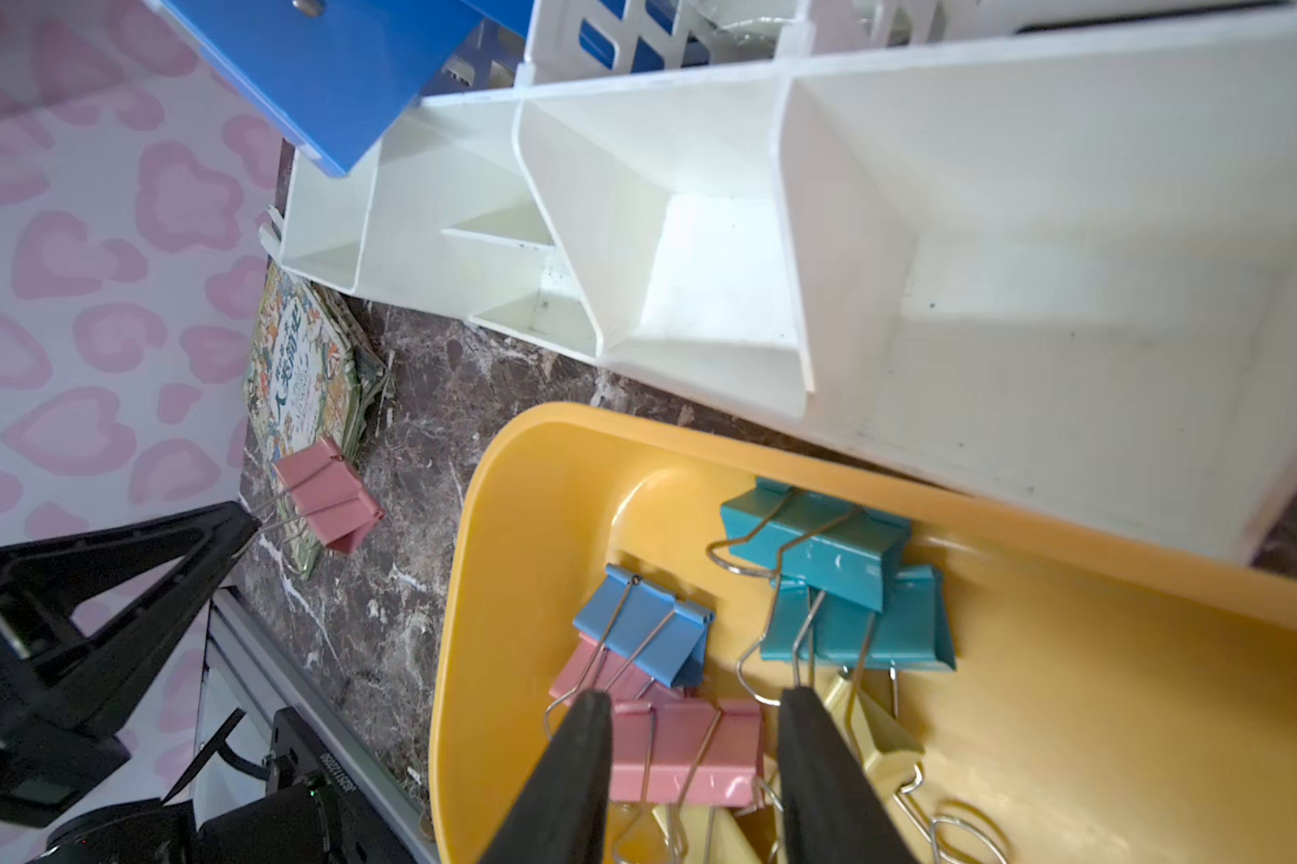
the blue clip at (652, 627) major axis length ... 0.050 m
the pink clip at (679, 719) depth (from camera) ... 0.183 m
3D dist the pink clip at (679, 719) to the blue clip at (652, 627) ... 0.030 m
